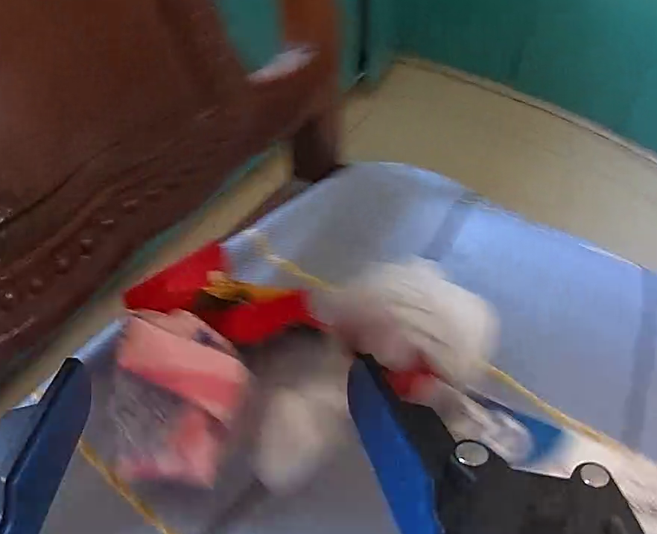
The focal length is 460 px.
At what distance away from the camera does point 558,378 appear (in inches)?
9.15

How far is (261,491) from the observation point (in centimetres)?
18.5

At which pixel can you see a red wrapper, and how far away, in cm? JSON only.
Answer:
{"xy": [219, 296], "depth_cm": 20.6}

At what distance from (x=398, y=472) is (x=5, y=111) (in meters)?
0.156

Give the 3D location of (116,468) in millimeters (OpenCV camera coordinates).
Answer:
(-94, 96, 183)

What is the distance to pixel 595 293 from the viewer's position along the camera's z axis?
0.276m

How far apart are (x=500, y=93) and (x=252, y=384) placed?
5.101ft

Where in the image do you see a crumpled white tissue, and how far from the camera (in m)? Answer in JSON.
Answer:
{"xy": [413, 313], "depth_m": 0.185}

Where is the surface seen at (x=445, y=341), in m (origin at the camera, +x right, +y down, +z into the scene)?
(0.050, 0.031, 0.185)

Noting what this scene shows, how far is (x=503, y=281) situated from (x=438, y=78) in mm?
1398

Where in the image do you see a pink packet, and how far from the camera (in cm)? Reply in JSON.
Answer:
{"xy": [187, 395], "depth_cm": 16.4}

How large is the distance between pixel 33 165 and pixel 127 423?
11.3cm

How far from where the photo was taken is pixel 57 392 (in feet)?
0.279

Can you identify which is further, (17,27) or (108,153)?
(108,153)

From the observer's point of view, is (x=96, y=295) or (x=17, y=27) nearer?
(x=17, y=27)

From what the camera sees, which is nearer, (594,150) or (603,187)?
(603,187)

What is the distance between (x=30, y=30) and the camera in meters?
0.117

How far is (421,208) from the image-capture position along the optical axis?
12.86 inches

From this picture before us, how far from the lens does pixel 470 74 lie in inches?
56.83

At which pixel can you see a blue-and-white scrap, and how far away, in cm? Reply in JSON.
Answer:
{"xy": [532, 430], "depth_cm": 18.3}

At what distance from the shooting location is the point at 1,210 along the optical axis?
12.8cm
